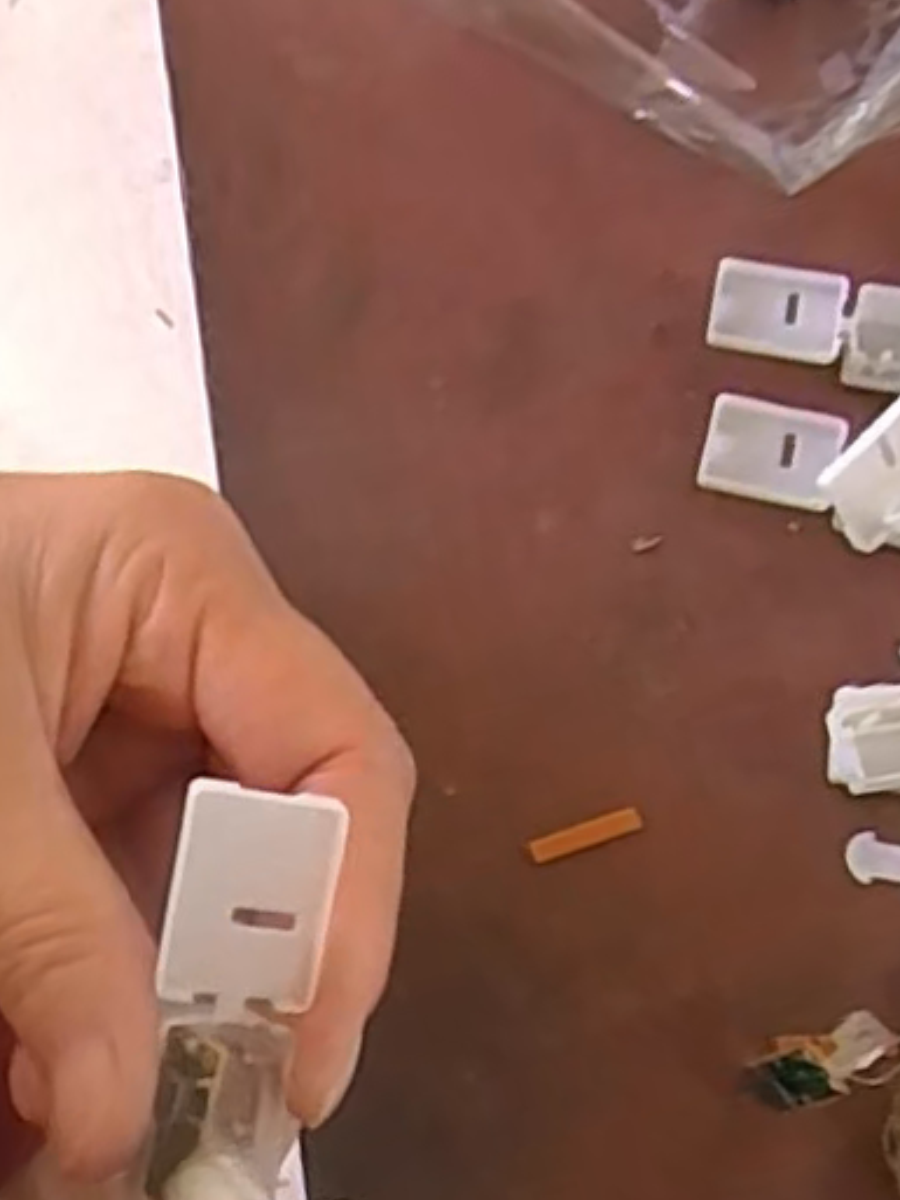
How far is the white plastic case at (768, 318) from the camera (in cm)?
29.1
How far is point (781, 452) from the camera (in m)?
0.278
